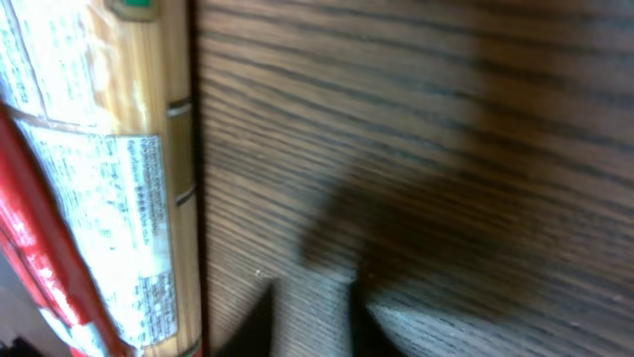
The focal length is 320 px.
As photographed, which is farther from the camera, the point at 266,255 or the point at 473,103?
the point at 266,255

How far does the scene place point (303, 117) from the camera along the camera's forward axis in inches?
3.28

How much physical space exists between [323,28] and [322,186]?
0.040 meters

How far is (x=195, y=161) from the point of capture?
0.353 feet

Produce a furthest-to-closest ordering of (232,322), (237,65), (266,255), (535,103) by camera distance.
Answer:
(232,322)
(266,255)
(237,65)
(535,103)

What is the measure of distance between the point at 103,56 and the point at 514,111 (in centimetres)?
8.7

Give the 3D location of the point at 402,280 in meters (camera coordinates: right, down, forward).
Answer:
(0.025, 0.028, 0.089)

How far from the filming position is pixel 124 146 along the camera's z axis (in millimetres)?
81

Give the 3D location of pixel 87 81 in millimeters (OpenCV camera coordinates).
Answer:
(-52, -22, 73)

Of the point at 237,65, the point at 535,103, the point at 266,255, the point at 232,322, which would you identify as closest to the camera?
the point at 535,103

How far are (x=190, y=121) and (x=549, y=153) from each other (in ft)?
0.295

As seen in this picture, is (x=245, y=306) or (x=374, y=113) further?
(x=245, y=306)

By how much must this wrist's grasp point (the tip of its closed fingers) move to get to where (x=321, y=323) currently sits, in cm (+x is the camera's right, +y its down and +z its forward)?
(0.3, 1.6, 1.6)

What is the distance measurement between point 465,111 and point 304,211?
0.166ft

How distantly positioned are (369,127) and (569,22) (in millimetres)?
40

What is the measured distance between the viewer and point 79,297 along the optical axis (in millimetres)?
103

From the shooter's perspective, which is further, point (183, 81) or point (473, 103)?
point (183, 81)

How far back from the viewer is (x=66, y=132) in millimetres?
78

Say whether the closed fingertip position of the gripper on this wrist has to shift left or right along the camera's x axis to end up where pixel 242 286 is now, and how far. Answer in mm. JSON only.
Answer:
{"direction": "left", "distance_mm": 27}

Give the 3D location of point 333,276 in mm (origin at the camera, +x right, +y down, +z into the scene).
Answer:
(6, 31, 100)

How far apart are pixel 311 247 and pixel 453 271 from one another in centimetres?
4.0

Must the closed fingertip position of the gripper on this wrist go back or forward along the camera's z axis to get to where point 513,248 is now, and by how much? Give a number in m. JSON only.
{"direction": "back", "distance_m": 0.023}

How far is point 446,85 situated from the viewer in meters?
0.066

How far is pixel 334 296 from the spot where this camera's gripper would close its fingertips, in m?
0.011

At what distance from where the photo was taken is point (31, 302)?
0.856 feet

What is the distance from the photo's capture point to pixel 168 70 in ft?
0.266

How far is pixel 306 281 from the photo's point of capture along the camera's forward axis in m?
0.106
